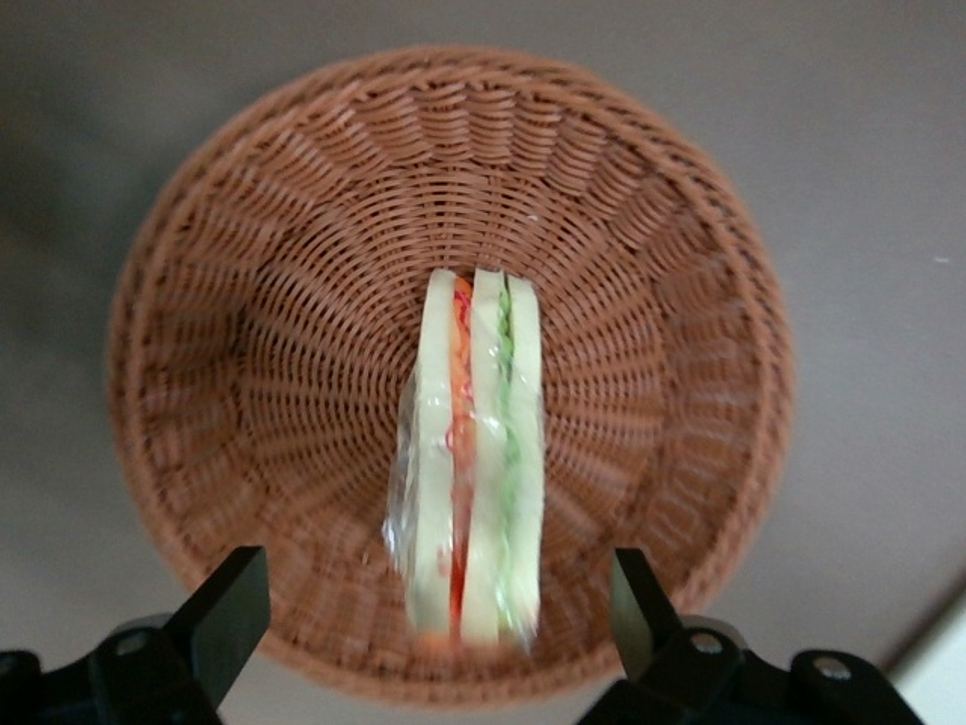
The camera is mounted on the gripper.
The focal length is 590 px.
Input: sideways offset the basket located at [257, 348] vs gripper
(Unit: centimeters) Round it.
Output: left: 10
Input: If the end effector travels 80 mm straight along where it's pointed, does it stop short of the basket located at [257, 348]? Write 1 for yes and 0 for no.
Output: 1
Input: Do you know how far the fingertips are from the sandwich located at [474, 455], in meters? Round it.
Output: 0.06
